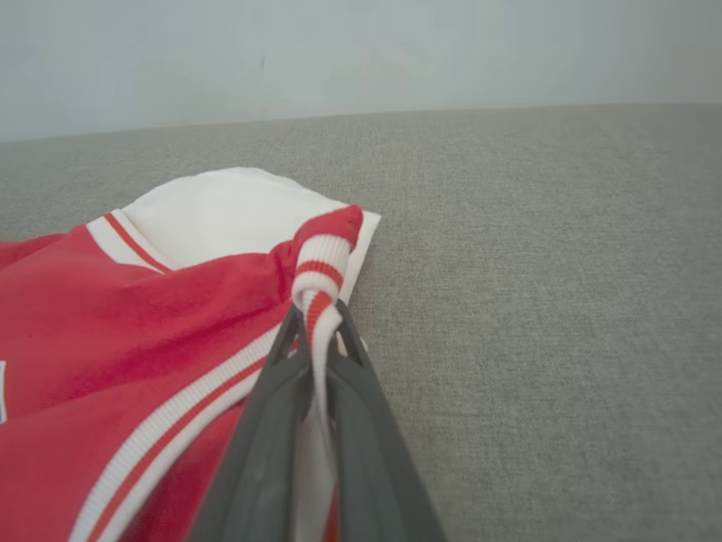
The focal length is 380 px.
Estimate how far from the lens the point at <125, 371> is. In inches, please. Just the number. 5
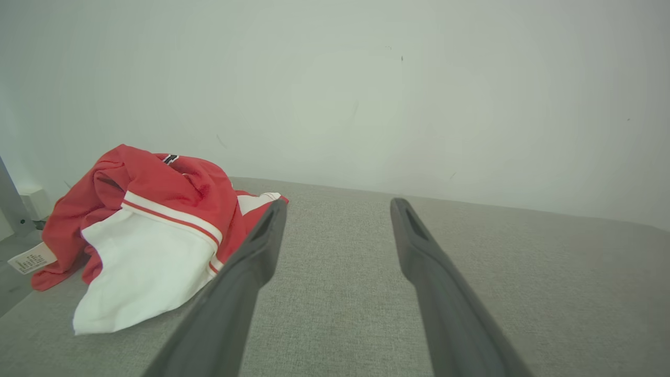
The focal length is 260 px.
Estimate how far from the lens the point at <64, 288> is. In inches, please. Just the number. 9
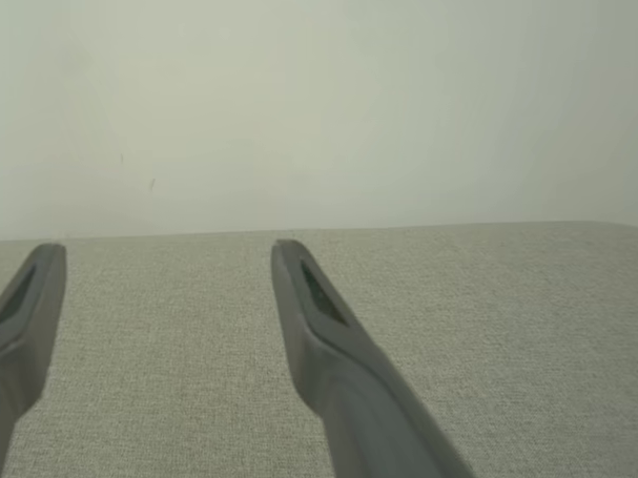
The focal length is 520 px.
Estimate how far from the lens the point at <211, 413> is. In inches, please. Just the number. 10
